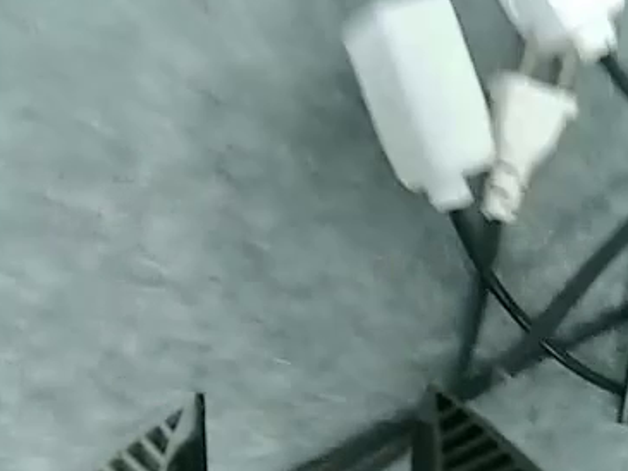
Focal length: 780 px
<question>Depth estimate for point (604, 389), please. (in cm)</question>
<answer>~22.8 centimetres</answer>
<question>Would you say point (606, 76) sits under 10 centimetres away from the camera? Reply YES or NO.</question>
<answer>NO</answer>
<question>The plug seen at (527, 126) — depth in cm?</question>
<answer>~22.9 centimetres</answer>
